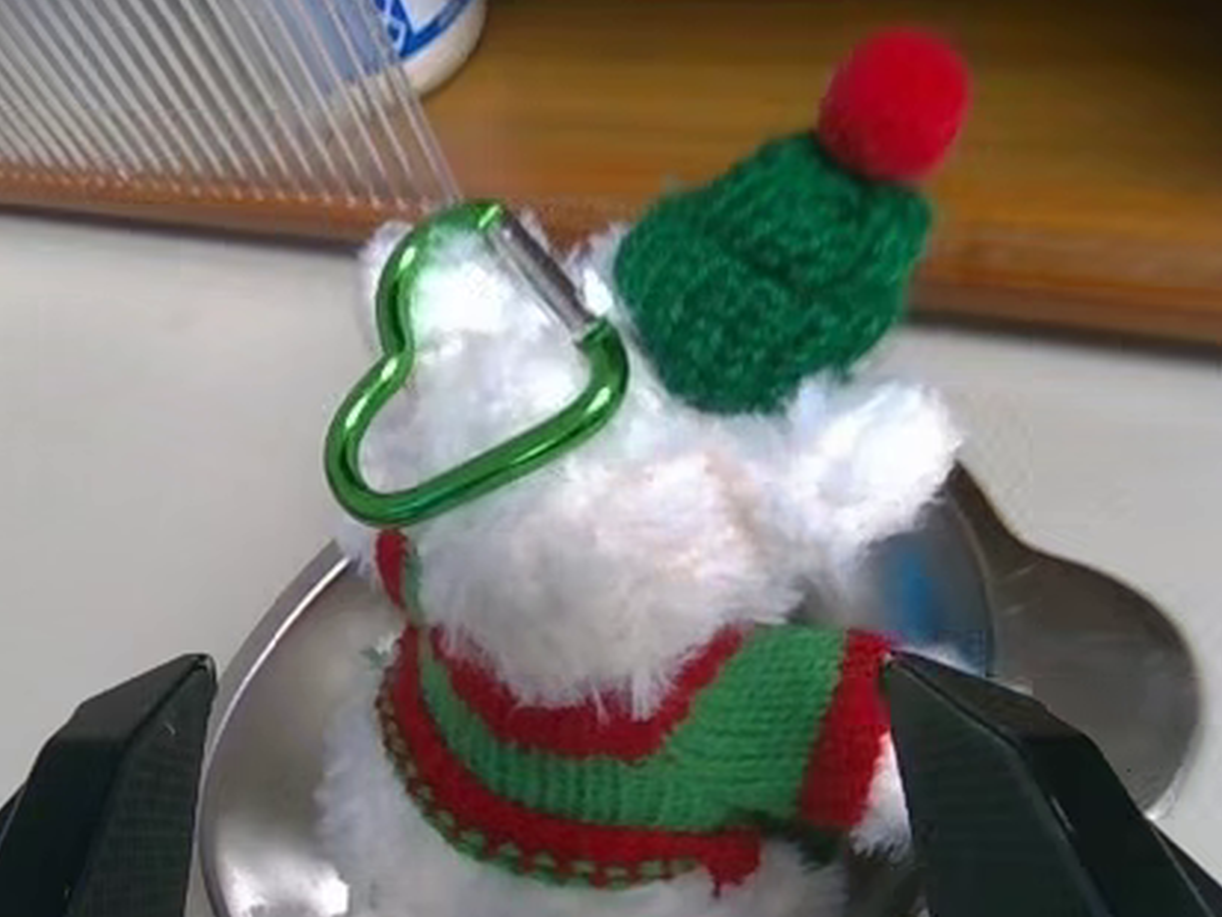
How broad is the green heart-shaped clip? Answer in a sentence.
The green heart-shaped clip measures 4 centimetres across.
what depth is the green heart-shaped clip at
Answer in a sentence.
The camera is separated from the green heart-shaped clip by 14 centimetres.
